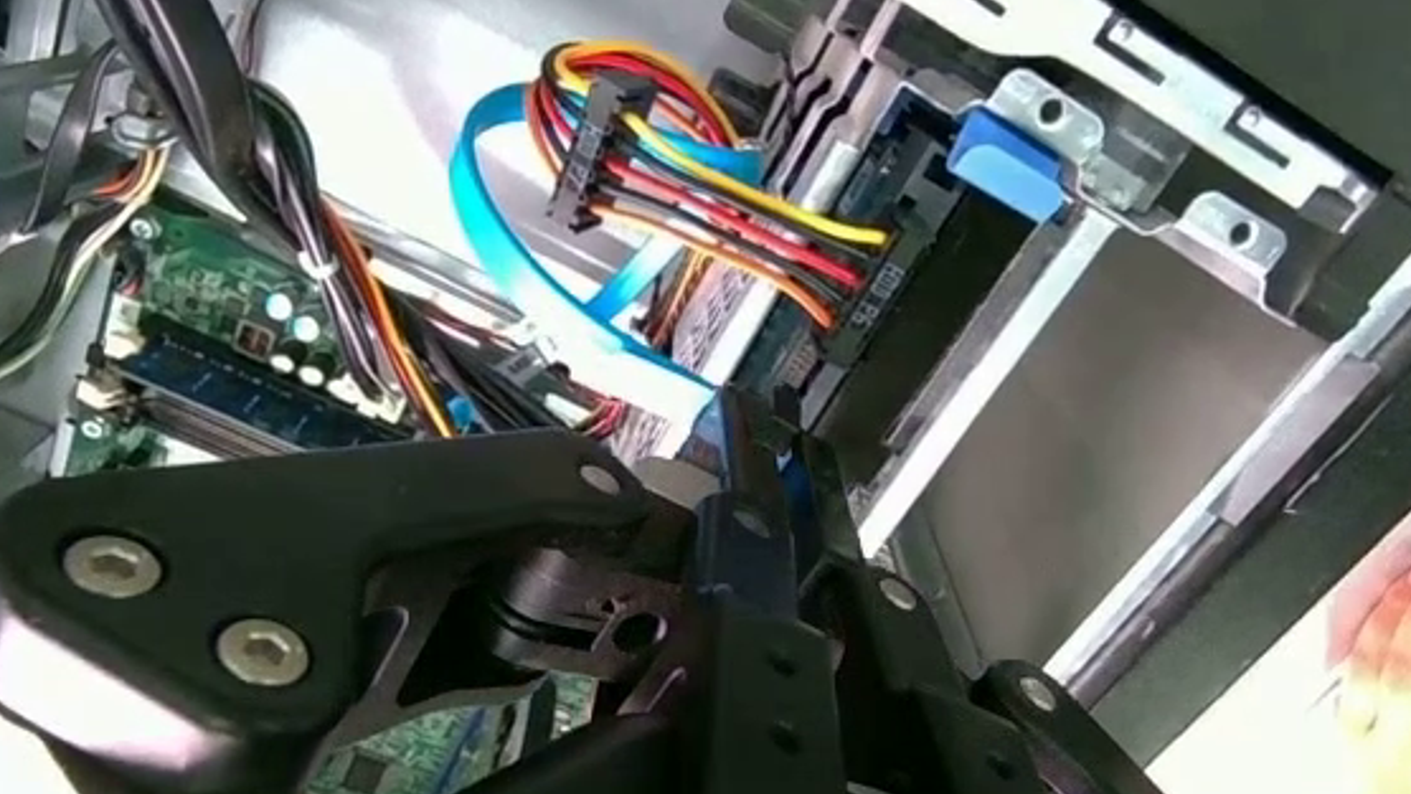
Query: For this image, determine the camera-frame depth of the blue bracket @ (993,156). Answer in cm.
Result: 14.1
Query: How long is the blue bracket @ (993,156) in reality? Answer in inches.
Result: 0.7
